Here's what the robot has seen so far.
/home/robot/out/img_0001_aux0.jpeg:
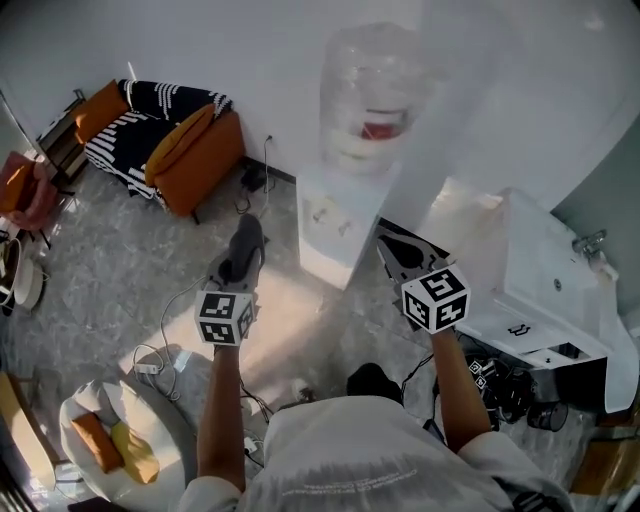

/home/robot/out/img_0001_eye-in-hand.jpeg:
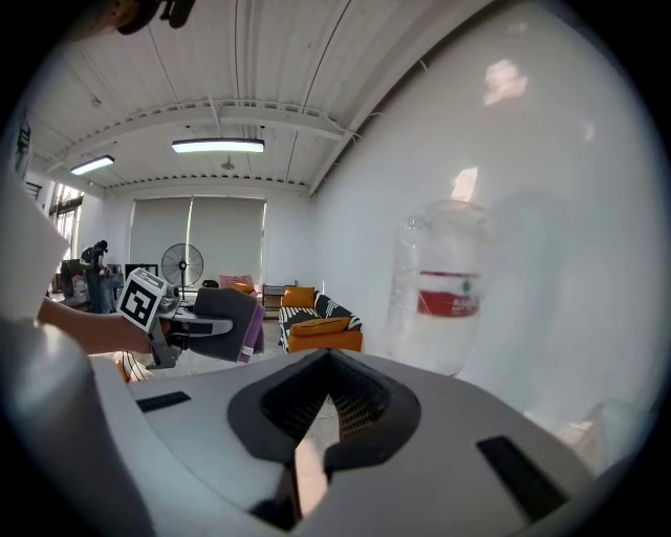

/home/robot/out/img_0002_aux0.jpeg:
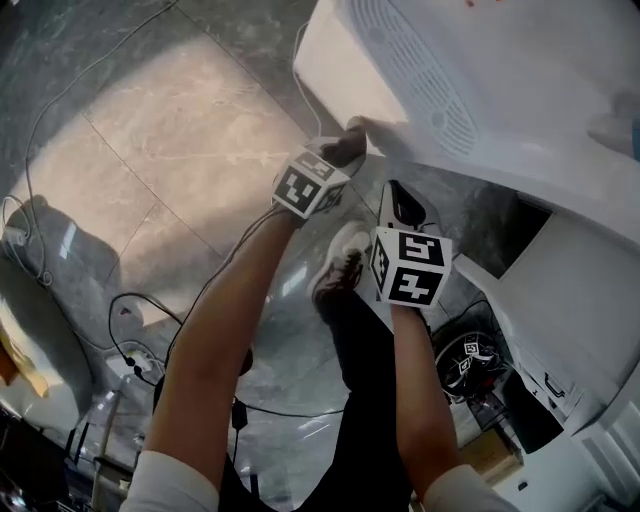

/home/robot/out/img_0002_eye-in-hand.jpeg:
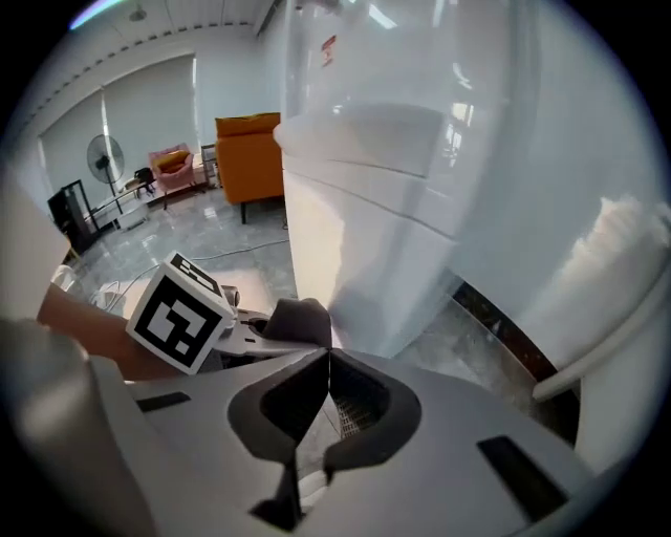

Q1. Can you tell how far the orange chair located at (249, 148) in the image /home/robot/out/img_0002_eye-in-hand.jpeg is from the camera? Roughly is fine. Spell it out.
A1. Two feet.

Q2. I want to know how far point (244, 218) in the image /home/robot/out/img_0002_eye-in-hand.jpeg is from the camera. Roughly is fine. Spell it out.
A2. Three feet.

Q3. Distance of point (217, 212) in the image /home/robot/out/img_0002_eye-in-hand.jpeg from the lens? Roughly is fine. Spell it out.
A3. Four feet.

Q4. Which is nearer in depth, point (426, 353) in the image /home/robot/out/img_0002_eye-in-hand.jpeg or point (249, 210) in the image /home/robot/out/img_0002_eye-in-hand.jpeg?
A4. Point (426, 353) in the image /home/robot/out/img_0002_eye-in-hand.jpeg.

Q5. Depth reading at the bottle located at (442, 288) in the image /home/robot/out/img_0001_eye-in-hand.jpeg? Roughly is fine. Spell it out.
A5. One foot.

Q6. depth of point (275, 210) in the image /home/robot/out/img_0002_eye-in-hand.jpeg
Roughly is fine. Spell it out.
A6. Four feet.

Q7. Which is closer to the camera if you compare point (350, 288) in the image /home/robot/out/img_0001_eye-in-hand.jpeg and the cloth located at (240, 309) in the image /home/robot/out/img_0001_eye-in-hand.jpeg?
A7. The cloth located at (240, 309) in the image /home/robot/out/img_0001_eye-in-hand.jpeg.

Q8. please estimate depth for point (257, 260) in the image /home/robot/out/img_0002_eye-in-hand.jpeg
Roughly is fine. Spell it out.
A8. Two feet.

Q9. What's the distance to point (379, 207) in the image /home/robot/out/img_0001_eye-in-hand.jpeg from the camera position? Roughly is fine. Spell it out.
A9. Four feet.

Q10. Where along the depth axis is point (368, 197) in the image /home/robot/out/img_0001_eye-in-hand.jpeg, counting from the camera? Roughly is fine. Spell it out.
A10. Five feet.

